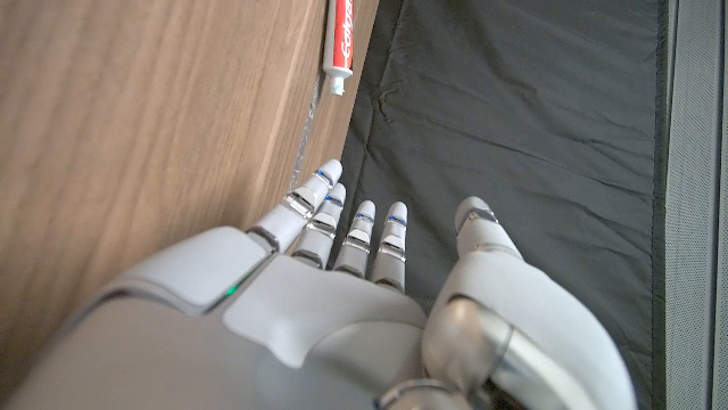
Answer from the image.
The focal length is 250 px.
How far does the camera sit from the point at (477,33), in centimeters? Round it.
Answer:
roughly 64 cm
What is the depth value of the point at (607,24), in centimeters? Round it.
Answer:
roughly 68 cm
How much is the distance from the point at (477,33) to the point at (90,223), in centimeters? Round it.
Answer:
roughly 79 cm
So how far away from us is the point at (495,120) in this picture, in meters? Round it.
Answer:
roughly 0.62 m
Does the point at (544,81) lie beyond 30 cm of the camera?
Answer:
yep
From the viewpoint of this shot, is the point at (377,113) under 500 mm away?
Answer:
nope
